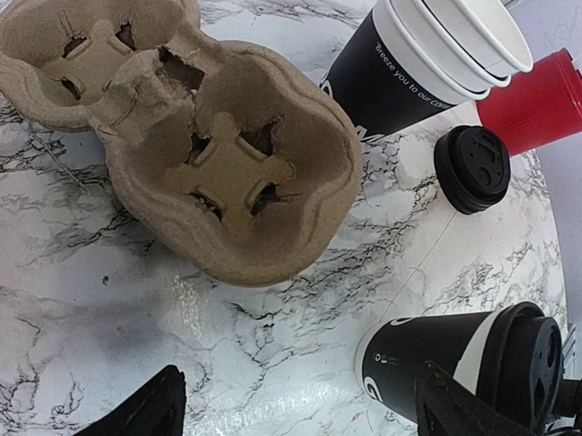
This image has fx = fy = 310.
Q: Which side of the black lid at (471, 156) needs a block so the brown pulp cup carrier at (235, 159) can't slide sideways into it, right or left, from the camera's view?
A: left B: right
A: A: left
Q: If I put my fingers on the right side of the red cup at (536, 111), from the camera's view, are they between the red cup at (536, 111) and the brown pulp cup carrier at (235, 159)?
A: yes B: no
A: B: no
Q: First claim: the brown pulp cup carrier at (235, 159) is nearer the camera than the black lid at (471, 156). Second claim: the black lid at (471, 156) is nearer the camera than the brown pulp cup carrier at (235, 159). Which is true, the second claim or the first claim?
A: the second claim B: the first claim
A: B: the first claim
Q: Drag the black lid at (471, 156) horizontally toward the nearest side edge of the frame. Which of its sides is at the front, right or left?
A: right B: left
A: A: right
Q: If the gripper moved a little to the left in this view, would it get closer to the red cup at (536, 111)?
A: no B: yes
A: A: no
Q: A list sorted from nearest to farthest from the camera puts the brown pulp cup carrier at (235, 159) before the red cup at (536, 111). Is that order correct or wrong?
A: wrong B: correct
A: B: correct
